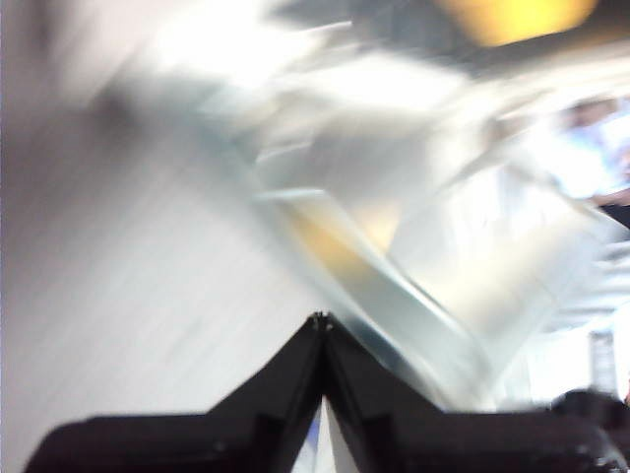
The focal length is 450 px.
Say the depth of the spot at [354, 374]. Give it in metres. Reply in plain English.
0.092 m or so.
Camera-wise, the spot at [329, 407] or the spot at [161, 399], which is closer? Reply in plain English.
The spot at [329, 407], I think.
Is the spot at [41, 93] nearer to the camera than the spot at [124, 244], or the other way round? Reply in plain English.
Should be the spot at [41, 93].
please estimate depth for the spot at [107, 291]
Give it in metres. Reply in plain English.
It's roughly 0.193 m from the lens.
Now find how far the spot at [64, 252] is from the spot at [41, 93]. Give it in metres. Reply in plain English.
Just about 0.062 m.
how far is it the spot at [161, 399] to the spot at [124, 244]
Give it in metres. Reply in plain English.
About 0.076 m, straight-line.
